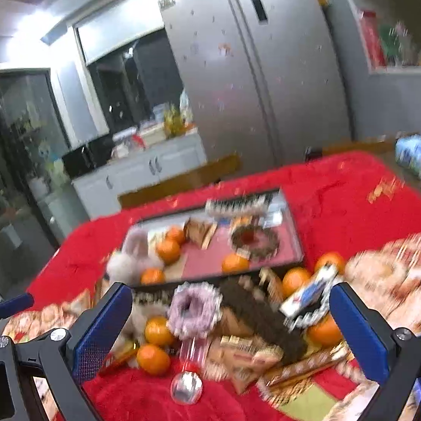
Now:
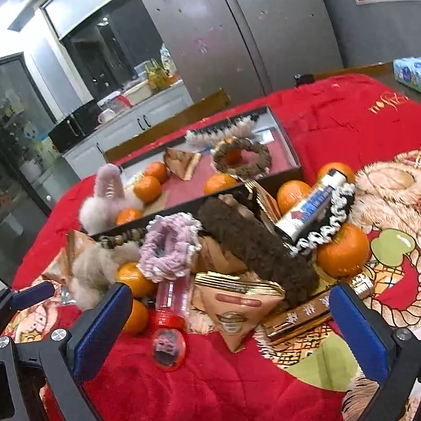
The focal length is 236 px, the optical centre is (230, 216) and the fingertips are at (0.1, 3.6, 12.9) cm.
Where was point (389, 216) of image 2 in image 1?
[368, 300]
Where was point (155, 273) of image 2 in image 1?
[183, 332]
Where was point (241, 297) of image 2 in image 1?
[251, 356]
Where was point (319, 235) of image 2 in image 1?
[311, 317]
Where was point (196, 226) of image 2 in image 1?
[219, 298]
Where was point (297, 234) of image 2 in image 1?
[296, 313]
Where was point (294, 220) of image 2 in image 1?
[294, 304]
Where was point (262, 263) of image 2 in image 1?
[267, 333]
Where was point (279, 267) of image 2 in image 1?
[279, 337]
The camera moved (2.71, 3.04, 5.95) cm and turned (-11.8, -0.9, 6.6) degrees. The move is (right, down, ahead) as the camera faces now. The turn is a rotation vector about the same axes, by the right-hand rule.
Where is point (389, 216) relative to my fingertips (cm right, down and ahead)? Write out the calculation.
Match in image 1: (368, 300)
Lens distortion: too large to triangulate
Depth ≈ 17.2 cm
Right of the camera ≈ 14.0 cm
Down from the camera ≈ 0.0 cm
From the fingertips = (right, down, depth) − fingertips = (14.0, 0.0, 17.2) − (0.1, 3.6, 12.9) = (13.9, -3.6, 4.3) cm
Between the fingers? no
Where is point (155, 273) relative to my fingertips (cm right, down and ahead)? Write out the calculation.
Match in image 1: (183, 332)
Lens distortion: large, but it has little effect on this depth
Corrected for the turn = (183, 332) rotated by (11.8, 0.9, -6.6) degrees = (200, 280)
Shift in x = 200 − 155 = 45 px
Pixels from centre = 200 − 230 = -30 px
Depth = (focal length × move right − pixels from centre × move ahead) ÷ shift = (236 × 2.71 − (-30) × 5.95) ÷ 45 = (639.56 − (-178.5)) ÷ 45 = 818.06 ÷ 45 = 18.2 cm
Right of the camera ≈ -6.1 cm
Down from the camera ≈ 4.7 cm
From the fingertips = (right, down, depth) − fingertips = (-6.1, 4.7, 18.2) − (0.1, 3.6, 12.9) = (-6.2, 1.1, 5.3) cm
Between the fingers? no
